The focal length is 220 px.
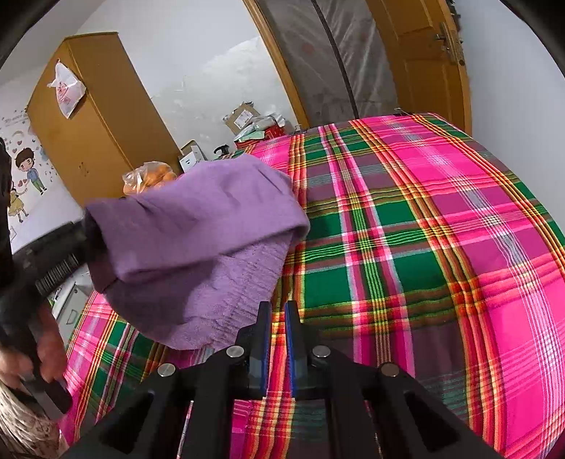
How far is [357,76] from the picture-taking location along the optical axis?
1.370 m

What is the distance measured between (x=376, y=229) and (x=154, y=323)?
20.9 cm

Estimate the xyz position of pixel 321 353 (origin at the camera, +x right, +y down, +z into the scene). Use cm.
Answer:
(1.5, 4.6, 7.3)

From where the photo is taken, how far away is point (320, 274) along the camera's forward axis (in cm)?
18.2

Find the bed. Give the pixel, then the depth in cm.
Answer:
[463,212], 17.0 cm

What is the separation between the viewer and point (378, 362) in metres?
0.110

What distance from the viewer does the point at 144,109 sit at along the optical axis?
48.34 inches

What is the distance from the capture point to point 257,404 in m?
0.114

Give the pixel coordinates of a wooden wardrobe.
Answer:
(100, 121)

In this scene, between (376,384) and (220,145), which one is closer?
(376,384)

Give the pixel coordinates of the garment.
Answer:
(209, 230)

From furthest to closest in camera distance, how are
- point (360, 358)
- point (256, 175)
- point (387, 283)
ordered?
point (256, 175), point (387, 283), point (360, 358)

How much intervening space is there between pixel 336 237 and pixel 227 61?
60.72 inches

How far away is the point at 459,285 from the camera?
4.81 inches

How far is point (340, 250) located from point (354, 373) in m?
0.140

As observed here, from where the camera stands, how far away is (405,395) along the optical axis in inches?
1.89

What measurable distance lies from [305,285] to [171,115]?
1.774 metres

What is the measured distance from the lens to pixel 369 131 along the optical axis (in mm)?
394

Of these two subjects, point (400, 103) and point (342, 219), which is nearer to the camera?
point (342, 219)

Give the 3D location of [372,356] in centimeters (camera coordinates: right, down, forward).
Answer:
(5.7, 7.9, 11.5)

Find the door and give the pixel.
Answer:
(427, 48)
